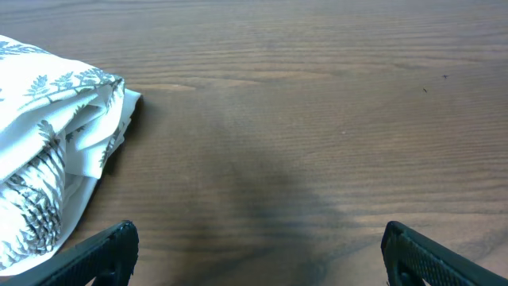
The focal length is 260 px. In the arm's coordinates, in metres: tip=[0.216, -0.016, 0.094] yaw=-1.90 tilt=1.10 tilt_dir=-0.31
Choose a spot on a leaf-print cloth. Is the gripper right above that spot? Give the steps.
Leaf-print cloth: pixel (67, 102)
Spot straight below the gripper: (257, 281)
Gap right in the image: about -0.119 m
Gap up in the image: about 0.085 m
Image right, in the arm's axes = (cos(yaw), sin(yaw)) = (cos(-1.90), sin(-1.90)) = (-0.323, -0.946)
Image up, in the arm's axes = (-sin(yaw), cos(yaw)) = (0.946, -0.323)
Move = gap right * image right + gap up * image up = -0.119 * (-0.323, -0.946) + 0.085 * (0.946, -0.323) = (0.119, 0.085) m
Target = tip + move = (0.216, -0.016) + (0.119, 0.085) = (0.335, 0.069) m
Distance to move = sqrt(0.119^2 + 0.085^2) = 0.146 m
Lined up (within 0.02 m)? 0.146 >= 0.02, so no
